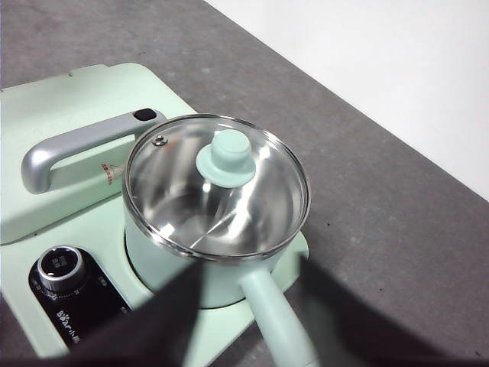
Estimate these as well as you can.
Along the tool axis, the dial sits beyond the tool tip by 0.134 m.
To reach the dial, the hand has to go left.
